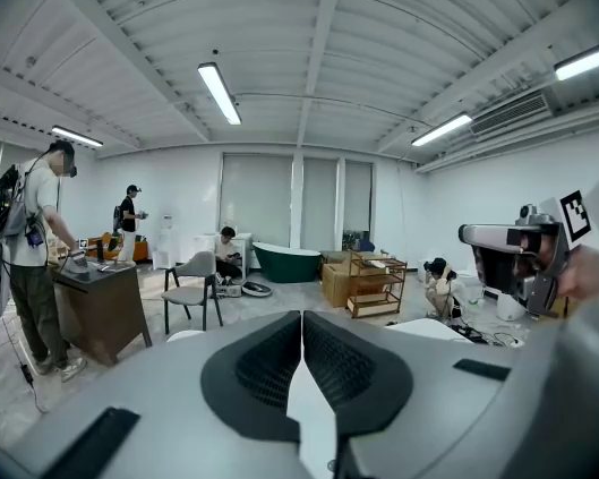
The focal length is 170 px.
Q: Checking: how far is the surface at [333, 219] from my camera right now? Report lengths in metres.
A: It's roughly 3.732 metres from the lens.
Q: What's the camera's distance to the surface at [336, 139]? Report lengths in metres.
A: 3.145 metres.
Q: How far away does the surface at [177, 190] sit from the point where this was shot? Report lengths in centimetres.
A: Estimated at 322.0 centimetres.
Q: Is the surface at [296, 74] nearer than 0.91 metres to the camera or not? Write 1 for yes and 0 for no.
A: 0
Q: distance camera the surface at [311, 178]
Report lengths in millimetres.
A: It's 3592 millimetres away.
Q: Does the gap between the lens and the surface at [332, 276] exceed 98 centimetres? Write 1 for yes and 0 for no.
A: 1
